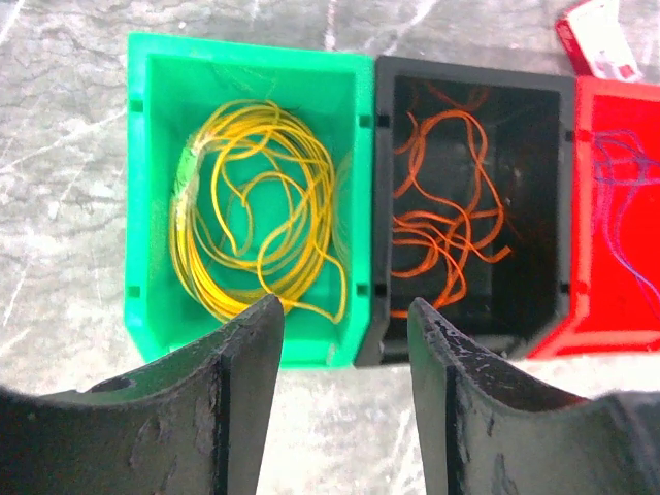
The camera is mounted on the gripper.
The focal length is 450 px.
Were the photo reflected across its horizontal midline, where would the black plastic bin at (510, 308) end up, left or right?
right
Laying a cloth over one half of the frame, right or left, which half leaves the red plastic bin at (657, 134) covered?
right
